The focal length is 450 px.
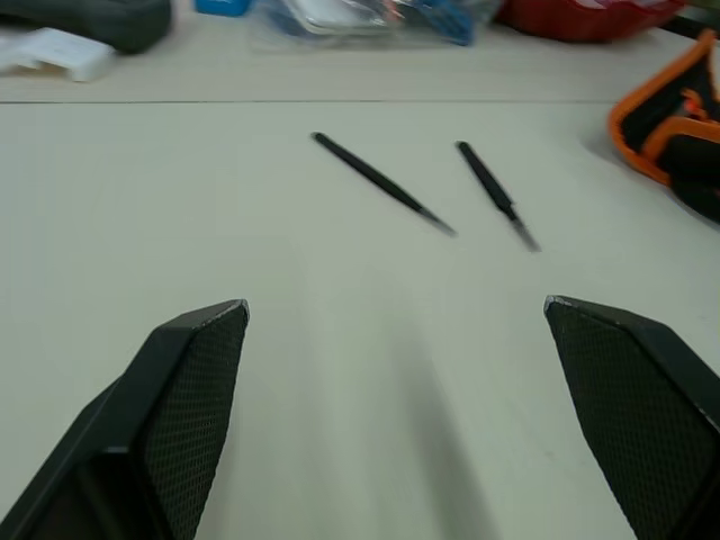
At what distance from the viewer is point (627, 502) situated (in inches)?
2.83

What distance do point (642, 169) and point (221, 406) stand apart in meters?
0.309

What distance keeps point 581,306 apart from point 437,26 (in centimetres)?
42.4

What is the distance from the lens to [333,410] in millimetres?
156

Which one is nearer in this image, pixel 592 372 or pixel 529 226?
pixel 592 372

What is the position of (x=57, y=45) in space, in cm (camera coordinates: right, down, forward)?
(-23.0, -17.0, 33.5)

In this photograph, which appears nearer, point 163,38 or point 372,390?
point 372,390

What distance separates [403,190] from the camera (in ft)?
0.830

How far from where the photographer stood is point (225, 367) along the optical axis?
0.086m

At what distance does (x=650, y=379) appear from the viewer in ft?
0.217

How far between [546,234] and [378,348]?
0.120m

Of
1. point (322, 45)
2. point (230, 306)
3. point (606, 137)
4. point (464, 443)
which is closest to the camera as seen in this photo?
point (230, 306)

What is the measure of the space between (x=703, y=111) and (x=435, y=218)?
0.611 feet

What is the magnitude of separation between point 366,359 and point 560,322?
0.090 metres

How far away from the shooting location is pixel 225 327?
8.6 centimetres

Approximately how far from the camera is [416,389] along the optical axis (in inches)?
6.42

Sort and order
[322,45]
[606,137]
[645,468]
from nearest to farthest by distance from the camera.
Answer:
[645,468] → [606,137] → [322,45]

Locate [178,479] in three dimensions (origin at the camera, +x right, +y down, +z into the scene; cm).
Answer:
(-2.6, 3.1, 6.4)

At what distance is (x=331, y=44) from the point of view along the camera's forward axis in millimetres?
413

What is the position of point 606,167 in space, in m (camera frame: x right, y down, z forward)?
(0.163, -0.066, 0.290)

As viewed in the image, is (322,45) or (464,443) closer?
(464,443)

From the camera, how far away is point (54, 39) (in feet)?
1.118

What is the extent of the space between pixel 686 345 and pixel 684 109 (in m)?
0.277
